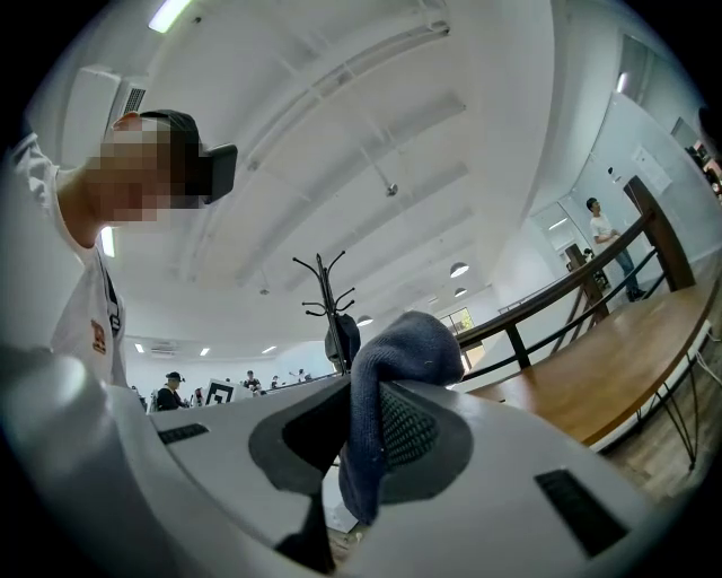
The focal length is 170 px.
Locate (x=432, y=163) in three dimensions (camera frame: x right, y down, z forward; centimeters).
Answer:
(149.9, -277.7, 293.8)

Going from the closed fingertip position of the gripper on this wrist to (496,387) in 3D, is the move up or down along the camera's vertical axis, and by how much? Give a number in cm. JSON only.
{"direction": "down", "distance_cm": 41.0}

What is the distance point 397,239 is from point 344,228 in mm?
1677

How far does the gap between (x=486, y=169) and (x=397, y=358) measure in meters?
4.373

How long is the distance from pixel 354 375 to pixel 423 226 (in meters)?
5.199

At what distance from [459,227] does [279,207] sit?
500.8 cm

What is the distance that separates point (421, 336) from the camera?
10.6 centimetres

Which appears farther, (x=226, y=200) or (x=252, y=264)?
(x=252, y=264)

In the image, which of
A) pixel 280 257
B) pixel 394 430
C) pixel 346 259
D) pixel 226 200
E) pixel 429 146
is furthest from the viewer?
pixel 346 259

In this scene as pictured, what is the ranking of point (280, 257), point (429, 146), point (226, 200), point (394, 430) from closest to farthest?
1. point (394, 430)
2. point (226, 200)
3. point (429, 146)
4. point (280, 257)

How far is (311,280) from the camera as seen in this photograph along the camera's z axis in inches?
199.11

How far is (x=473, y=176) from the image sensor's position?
3.138m

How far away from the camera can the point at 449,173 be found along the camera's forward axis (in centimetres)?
322.2

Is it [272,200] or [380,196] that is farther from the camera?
[380,196]

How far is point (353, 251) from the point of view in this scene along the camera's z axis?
4.722 metres

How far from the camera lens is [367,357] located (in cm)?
9.9

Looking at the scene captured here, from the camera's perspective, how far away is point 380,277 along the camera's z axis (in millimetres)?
5955

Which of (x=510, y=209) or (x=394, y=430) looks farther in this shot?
(x=510, y=209)

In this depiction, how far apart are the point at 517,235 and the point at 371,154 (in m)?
3.540

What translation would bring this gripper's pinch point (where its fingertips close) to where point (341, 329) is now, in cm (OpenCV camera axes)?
(-11.8, 15.9, 90.4)

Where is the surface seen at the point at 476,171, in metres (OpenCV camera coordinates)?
(2.563, -2.751, 2.888)

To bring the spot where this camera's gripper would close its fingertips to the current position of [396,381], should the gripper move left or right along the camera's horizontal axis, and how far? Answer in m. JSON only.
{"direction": "right", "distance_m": 0.028}

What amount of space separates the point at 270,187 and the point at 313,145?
1.038 metres

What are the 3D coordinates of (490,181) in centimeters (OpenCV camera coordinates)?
(271.2, -238.7, 270.3)

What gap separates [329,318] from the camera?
1.058 metres

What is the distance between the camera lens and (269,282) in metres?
4.534

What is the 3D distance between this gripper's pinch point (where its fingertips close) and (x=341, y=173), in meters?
3.499
